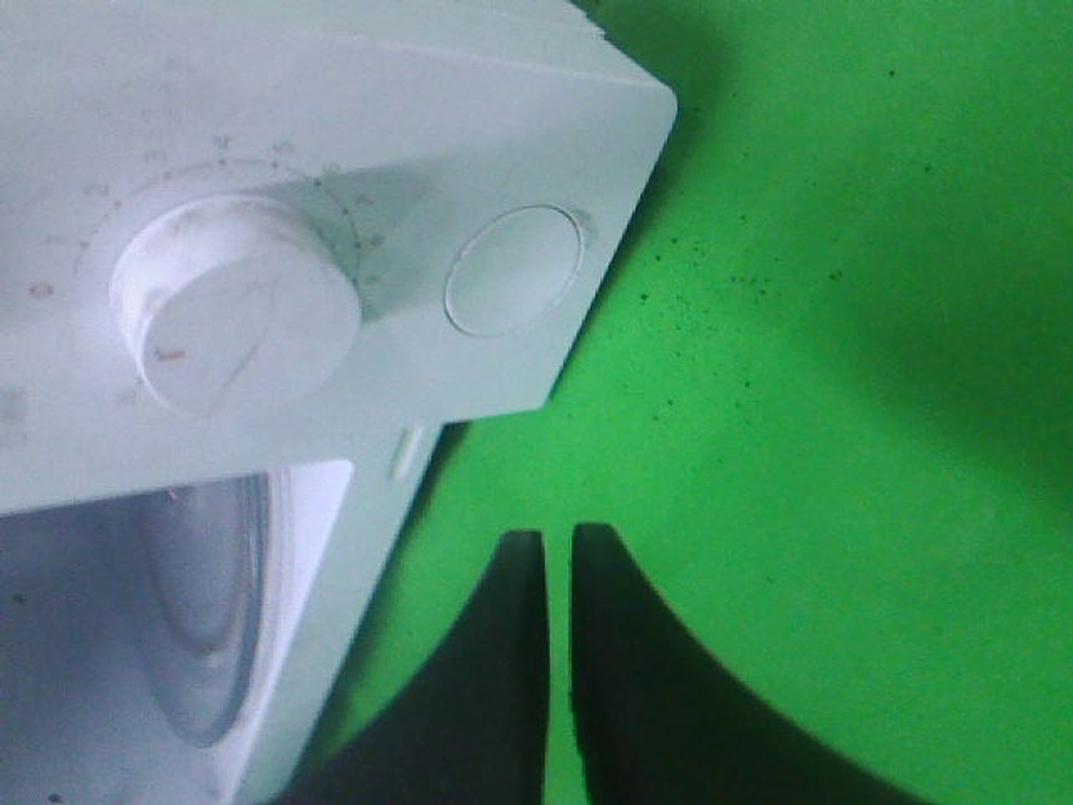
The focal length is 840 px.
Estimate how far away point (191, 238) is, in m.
0.127
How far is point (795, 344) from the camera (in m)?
0.179
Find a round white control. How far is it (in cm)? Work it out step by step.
Location: (237, 309)
Endpoints: (133, 355), (333, 255)
Size in pixels = sqrt((333 - 133)**2 + (355 - 255)**2) = 224 px
True size ~ 3.4 cm
Depth = focal length * true size / size in pixels = 840 * 3.4 / 224 = 12.8 cm
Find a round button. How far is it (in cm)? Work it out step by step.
Location: (515, 269)
Endpoints: (458, 327), (568, 217)
Size in pixels = sqrt((568 - 458)**2 + (327 - 217)**2) = 156 px
True size ~ 3.3 cm
Depth = focal length * true size / size in pixels = 840 * 3.3 / 156 = 17.8 cm
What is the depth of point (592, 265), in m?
0.190
